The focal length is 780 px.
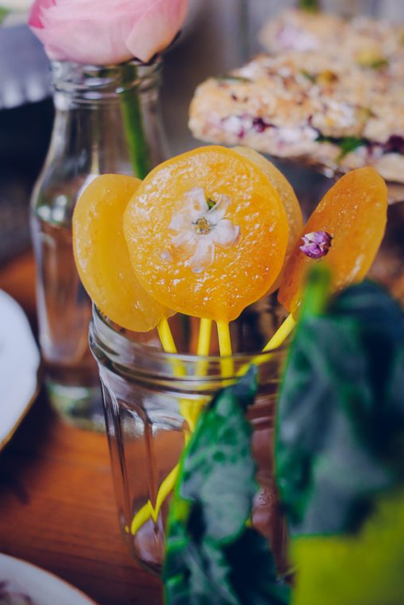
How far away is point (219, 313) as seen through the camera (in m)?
0.29

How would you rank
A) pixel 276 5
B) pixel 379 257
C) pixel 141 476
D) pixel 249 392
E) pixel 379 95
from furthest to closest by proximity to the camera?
1. pixel 276 5
2. pixel 379 257
3. pixel 379 95
4. pixel 141 476
5. pixel 249 392

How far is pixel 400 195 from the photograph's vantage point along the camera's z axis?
0.38 metres

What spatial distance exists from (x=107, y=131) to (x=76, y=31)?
9 centimetres

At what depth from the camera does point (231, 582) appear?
253 mm

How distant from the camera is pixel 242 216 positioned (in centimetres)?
27

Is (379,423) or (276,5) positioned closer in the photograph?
(379,423)

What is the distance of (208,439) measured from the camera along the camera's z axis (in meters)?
0.25

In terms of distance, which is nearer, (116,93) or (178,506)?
(178,506)

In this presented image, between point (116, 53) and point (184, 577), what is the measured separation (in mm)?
226

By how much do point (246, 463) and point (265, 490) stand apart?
0.08m

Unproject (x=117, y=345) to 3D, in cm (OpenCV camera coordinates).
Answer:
(-3, 2, 29)

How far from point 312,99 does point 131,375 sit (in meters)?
0.20

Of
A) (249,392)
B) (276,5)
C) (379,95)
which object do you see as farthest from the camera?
(276,5)

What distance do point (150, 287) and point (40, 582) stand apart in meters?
0.12

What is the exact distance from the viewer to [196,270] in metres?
0.28

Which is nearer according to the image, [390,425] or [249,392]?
[390,425]

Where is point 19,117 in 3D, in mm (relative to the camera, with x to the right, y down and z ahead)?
(-167, -169, 713)

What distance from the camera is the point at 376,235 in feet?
0.84

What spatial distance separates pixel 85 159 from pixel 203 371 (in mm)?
198

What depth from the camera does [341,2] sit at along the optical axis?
709 mm

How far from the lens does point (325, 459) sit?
0.21 meters

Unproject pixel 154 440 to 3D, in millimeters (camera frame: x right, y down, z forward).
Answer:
(-20, 58, 325)
